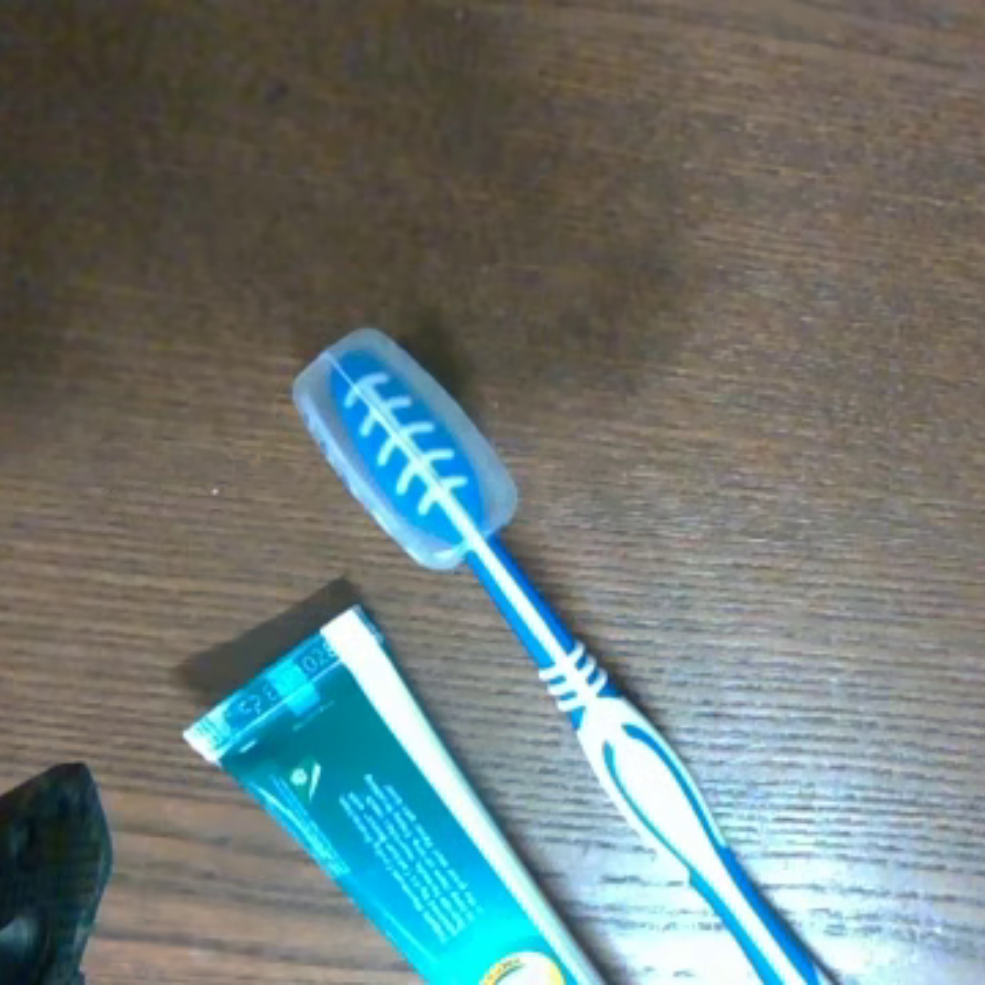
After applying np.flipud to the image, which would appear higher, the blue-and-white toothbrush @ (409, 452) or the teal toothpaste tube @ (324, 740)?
the teal toothpaste tube
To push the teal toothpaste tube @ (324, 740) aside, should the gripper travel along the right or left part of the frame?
left
